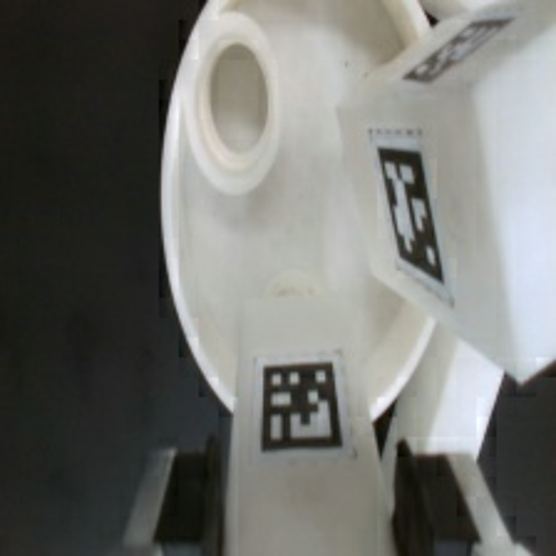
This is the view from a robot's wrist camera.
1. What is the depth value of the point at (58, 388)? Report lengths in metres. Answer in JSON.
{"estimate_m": 0.174}
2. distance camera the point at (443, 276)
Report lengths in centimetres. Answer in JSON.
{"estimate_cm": 10.4}
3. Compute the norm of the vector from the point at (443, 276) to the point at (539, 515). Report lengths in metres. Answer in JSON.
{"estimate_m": 0.143}
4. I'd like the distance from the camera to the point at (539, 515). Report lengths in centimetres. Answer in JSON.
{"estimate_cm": 19.6}
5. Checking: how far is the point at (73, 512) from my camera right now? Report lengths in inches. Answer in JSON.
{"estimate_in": 7.3}
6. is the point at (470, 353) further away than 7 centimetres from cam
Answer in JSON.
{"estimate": true}
